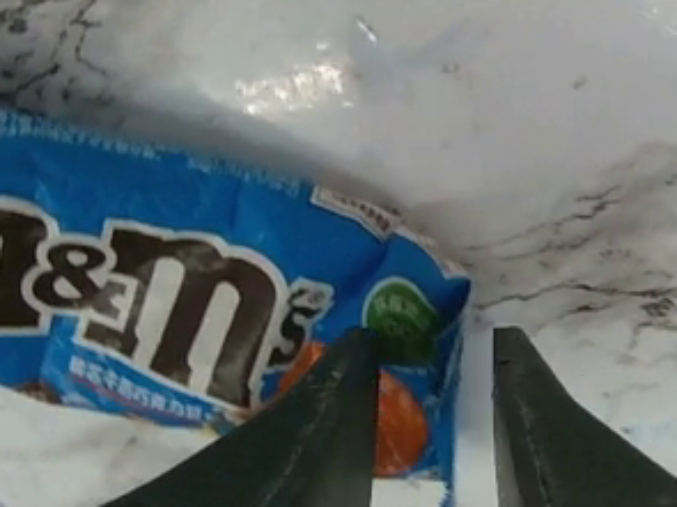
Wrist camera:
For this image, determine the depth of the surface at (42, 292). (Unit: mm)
approximately 157 millimetres
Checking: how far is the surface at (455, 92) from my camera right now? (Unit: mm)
approximately 148 millimetres
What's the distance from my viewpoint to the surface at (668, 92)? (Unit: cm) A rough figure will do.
approximately 14 centimetres
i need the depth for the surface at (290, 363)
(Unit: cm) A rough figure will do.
approximately 16 centimetres
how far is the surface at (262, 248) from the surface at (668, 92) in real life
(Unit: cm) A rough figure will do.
approximately 7 centimetres
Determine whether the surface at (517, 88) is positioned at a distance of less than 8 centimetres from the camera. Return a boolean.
false
